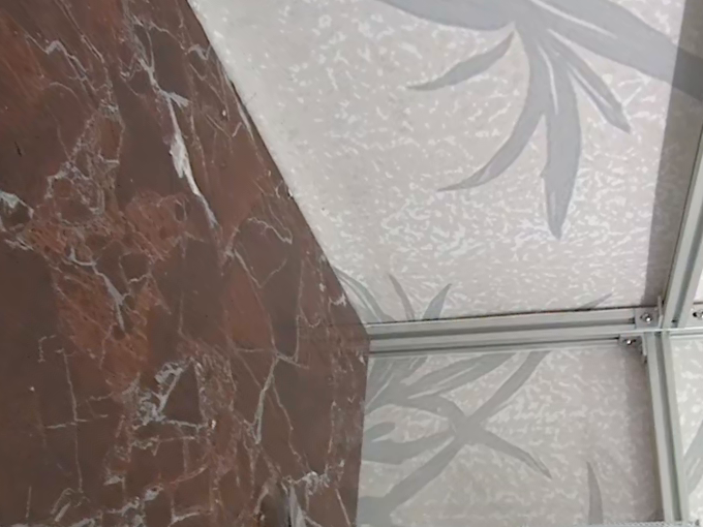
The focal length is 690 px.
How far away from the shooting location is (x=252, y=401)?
55.1 cm

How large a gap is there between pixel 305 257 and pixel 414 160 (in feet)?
0.442

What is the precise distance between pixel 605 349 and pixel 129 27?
634 millimetres

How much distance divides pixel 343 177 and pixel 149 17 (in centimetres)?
27.1

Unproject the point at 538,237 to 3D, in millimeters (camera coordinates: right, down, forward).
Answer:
(207, -24, 756)

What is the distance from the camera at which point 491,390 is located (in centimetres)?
86.3

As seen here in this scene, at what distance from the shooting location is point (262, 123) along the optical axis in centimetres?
66.5

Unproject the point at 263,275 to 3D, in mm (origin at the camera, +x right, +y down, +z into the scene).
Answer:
(-68, 14, 597)

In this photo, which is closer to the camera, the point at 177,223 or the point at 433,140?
the point at 177,223

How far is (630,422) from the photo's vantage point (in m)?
0.789

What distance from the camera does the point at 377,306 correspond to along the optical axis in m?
0.895

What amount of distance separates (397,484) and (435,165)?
37.1 centimetres

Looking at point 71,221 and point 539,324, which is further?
point 539,324

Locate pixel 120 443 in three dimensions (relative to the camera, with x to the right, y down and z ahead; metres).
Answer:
(-0.123, 0.094, 0.391)

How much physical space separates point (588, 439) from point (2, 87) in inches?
26.76

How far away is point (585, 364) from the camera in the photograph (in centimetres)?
84.3

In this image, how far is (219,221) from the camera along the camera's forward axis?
53.3cm

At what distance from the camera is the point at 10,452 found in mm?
320

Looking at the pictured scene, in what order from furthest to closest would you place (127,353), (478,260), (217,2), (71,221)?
(478,260) > (217,2) > (127,353) > (71,221)

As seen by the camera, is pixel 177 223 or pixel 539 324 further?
pixel 539 324

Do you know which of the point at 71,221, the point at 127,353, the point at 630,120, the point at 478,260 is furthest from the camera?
the point at 478,260

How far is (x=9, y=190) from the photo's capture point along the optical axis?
1.134 feet

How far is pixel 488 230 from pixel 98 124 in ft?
1.472
